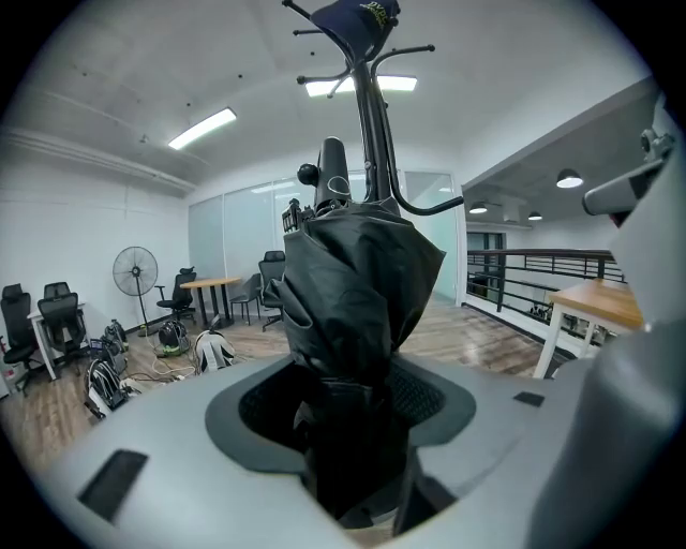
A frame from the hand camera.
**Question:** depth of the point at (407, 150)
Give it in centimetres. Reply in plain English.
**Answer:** Measured from the camera, the point at (407, 150) is 227.3 centimetres away.

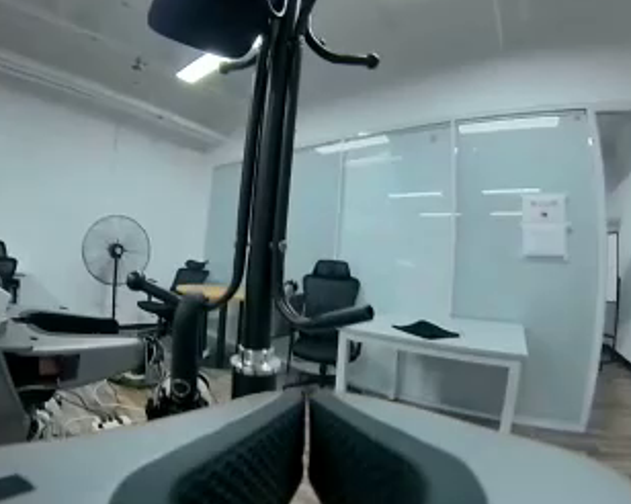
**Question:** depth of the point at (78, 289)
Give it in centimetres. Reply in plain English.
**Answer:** Measured from the camera, the point at (78, 289) is 305.3 centimetres away.

